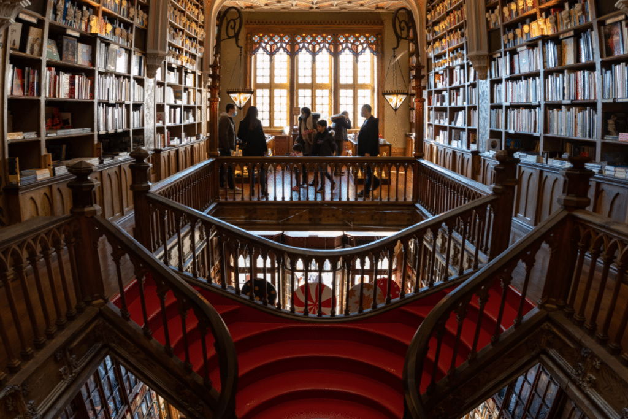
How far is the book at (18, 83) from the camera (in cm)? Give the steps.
Opposite edges: (17, 68), (17, 95)
Real size ~ 24.8 cm
Size in the image = 95 - 68 = 27 px
Focal length ~ 470 px
Distance from the camera = focal length * real size / size in the image = 470 * 24.8 / 27 = 431.7 cm
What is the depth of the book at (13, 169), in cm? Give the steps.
Opposite edges: (13, 157), (14, 184)
Real size ~ 23.2 cm
Size in the image = sqrt((14 - 13)**2 + (184 - 157)**2) = 27 px
Distance from the camera = focal length * real size / size in the image = 470 * 23.2 / 27 = 403.9 cm
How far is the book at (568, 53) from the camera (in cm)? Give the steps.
Opposite edges: (568, 37), (569, 64)
Real size ~ 30.4 cm
Size in the image = sqrt((569 - 568)**2 + (64 - 37)**2) = 27 px
Distance from the camera = focal length * real size / size in the image = 470 * 30.4 / 27 = 529.2 cm
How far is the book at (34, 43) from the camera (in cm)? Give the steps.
Opposite edges: (37, 27), (32, 55)
Real size ~ 26.0 cm
Size in the image = sqrt((37 - 32)**2 + (55 - 27)**2) = 28 px
Distance from the camera = focal length * real size / size in the image = 470 * 26.0 / 28 = 436.4 cm
